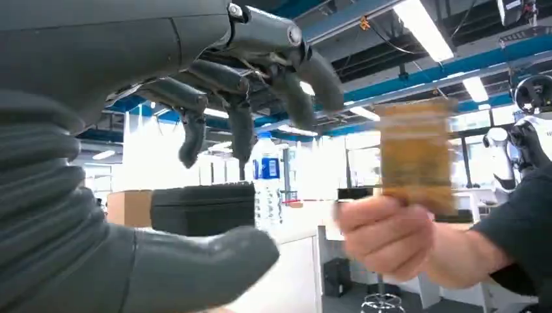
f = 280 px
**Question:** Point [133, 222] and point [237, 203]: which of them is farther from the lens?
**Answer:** Point [133, 222]

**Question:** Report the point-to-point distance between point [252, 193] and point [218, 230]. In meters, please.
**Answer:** Approx. 0.110 metres

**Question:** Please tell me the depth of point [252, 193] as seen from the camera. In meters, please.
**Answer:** Approx. 0.644 metres

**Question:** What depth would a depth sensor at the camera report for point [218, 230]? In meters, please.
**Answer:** Approx. 0.619 metres

